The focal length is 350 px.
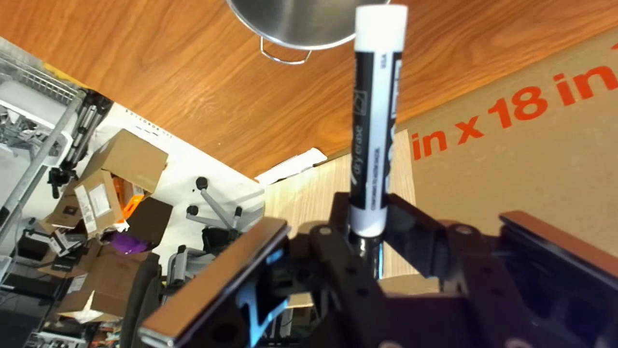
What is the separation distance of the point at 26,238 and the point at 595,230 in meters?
3.499

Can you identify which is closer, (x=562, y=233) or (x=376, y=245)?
(x=562, y=233)

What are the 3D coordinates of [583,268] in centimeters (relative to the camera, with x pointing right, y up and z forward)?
(7.6, -2.6, 9.8)

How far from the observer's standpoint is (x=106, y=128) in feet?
5.023

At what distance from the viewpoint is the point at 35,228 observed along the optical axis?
2.735 m

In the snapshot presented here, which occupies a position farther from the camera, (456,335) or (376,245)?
(376,245)

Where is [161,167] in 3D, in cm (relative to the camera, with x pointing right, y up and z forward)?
(-64.4, 3.1, 153.9)

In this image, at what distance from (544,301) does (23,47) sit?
0.446 m

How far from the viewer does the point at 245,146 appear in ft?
1.405

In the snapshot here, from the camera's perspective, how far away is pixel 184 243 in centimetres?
255.5

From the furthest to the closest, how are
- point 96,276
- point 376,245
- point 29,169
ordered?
point 96,276 > point 29,169 > point 376,245

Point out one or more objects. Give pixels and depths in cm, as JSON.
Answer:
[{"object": "bowl", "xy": [299, 21], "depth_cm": 23.4}]

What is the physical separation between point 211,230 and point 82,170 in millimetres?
763

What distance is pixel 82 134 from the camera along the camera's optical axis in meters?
1.492

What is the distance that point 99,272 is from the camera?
2315 millimetres

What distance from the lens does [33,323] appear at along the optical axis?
2716 mm

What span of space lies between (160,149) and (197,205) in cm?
58.2

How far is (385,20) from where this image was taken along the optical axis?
0.385 ft
